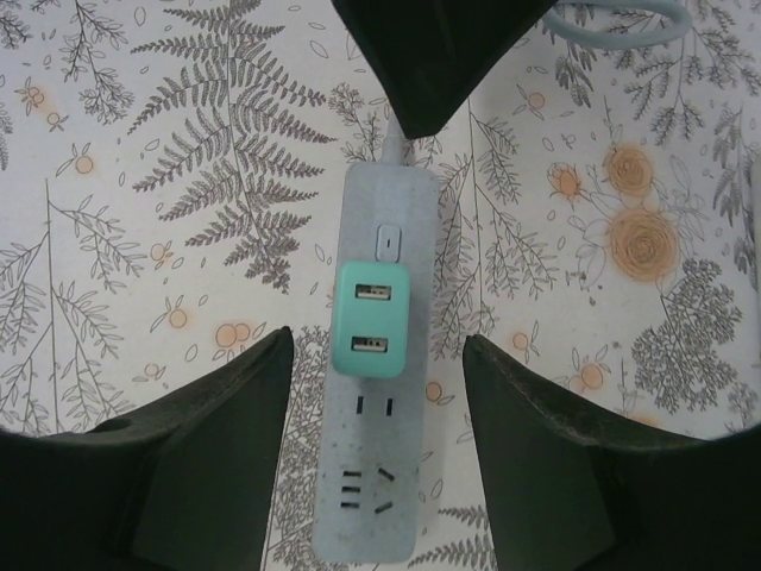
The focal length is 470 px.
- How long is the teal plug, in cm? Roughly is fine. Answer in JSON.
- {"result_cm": 4}
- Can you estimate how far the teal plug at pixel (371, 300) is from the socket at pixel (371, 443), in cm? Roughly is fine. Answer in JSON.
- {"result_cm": 7}
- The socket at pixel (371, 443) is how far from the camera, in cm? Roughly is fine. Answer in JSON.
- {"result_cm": 20}
